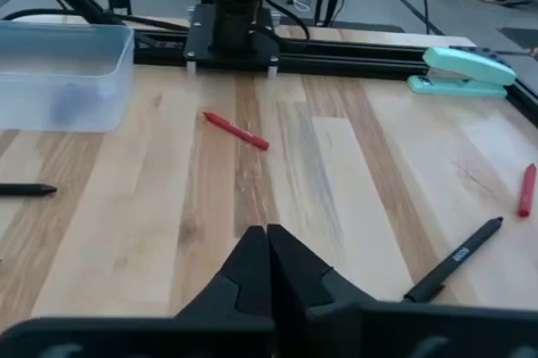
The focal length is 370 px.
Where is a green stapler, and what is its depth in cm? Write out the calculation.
Pixel: (466, 75)
Opposite edges: (429, 70), (516, 76)
Apparent span = sqrt((516 - 429)^2 + (76 - 70)^2) = 87 px
Real span: about 10.5 cm
Depth = focal length * real span / apparent span = 370 * 10.5 / 87 = 44.7 cm
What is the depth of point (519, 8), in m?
3.366
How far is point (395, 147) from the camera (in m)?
0.392
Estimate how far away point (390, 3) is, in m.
3.283
